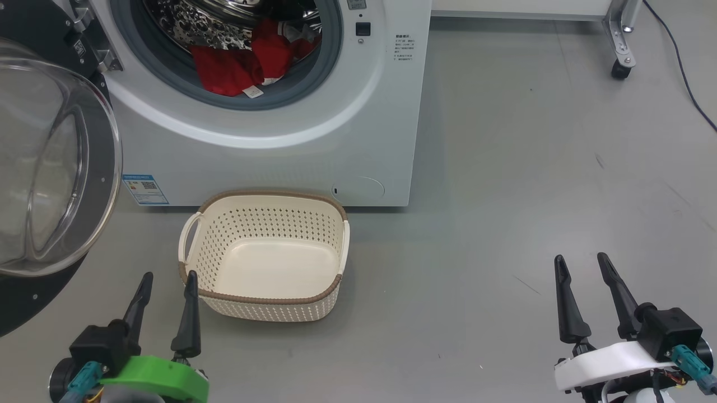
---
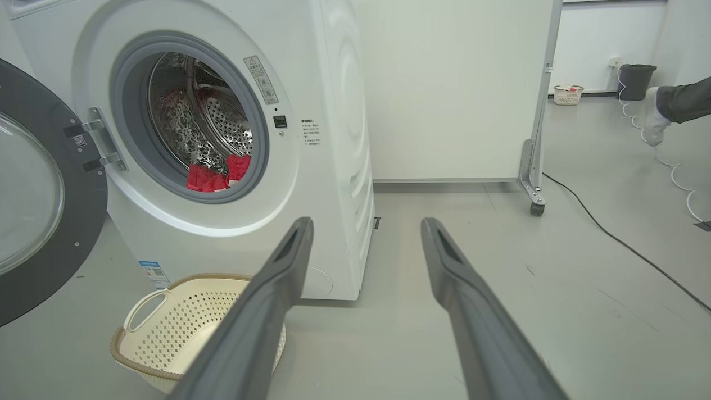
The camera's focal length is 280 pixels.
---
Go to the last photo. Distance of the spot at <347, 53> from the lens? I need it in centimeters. 62.1
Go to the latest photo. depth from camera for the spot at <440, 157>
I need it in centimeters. 111.1
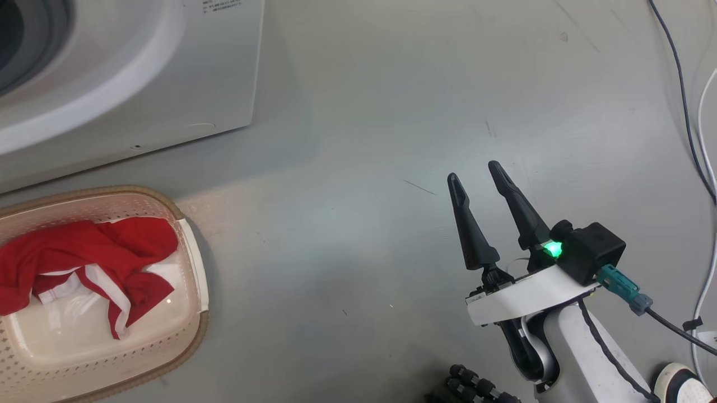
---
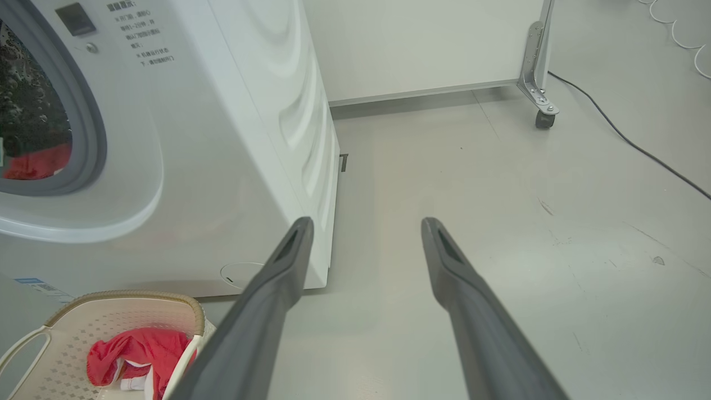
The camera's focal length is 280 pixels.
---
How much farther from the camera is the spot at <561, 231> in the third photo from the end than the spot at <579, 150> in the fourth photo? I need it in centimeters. 19.3
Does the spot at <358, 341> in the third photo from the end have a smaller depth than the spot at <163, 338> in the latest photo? No.
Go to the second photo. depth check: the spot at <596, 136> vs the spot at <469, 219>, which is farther spot at <596, 136>
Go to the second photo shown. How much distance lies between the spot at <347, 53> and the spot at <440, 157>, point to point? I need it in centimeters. 62.2
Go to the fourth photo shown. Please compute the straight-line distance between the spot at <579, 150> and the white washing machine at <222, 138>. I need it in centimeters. 82.5
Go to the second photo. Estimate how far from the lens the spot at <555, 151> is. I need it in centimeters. 154.3
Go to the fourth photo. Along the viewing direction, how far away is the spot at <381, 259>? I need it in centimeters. 56.1
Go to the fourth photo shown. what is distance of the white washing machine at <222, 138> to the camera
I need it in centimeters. 27.3
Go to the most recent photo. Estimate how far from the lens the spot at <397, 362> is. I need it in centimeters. 41.8
